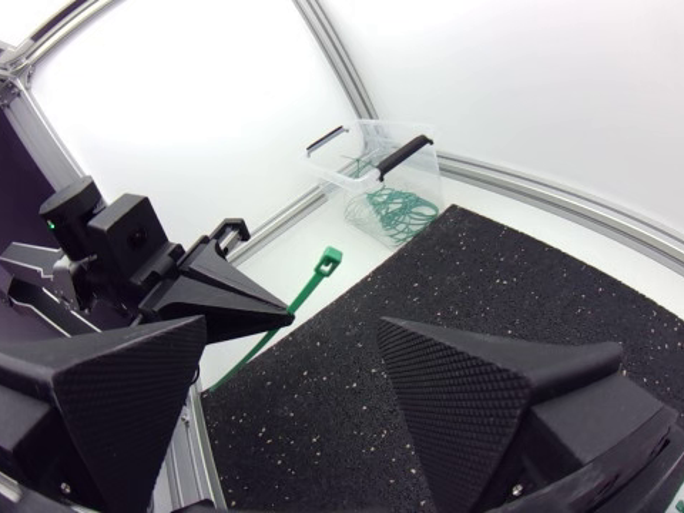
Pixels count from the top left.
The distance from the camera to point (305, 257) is 0.712 m.
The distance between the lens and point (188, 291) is 0.182 m.
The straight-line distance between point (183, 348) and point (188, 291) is 0.111 m.
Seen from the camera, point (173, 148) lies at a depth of 0.666 m.
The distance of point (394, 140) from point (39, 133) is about 0.812 m.
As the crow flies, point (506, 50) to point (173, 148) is 0.729 m.
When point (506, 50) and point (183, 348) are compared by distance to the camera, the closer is point (183, 348).
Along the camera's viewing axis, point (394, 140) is 0.647 m out.
